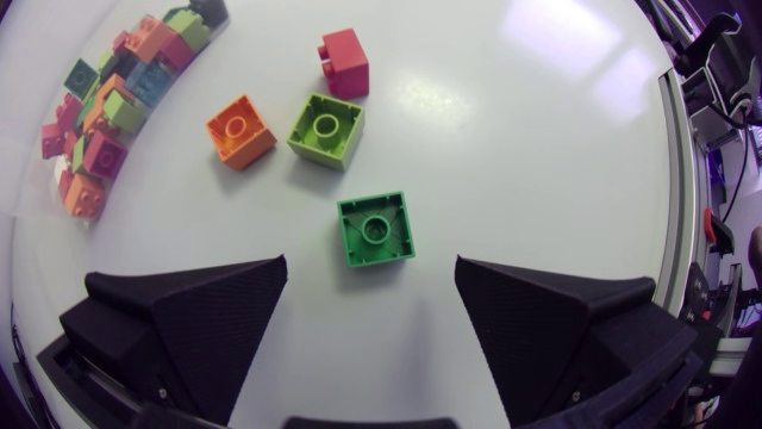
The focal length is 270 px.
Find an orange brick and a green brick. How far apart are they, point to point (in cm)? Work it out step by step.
Orange brick: at (242, 136), depth: about 13.8 cm
Green brick: at (374, 225), depth: about 13.1 cm
Gap across the image: about 8.9 cm
Depth gap = 13.8 - 13.1 = 0.7 cm
Straight-line distance = sqrt(gap across the image^2 + depth gap^2) = sqrt(8.9^2 + 0.7^2) = 8.9 cm
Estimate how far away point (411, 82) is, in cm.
16.6
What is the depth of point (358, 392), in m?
0.12
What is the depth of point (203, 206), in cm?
14.9
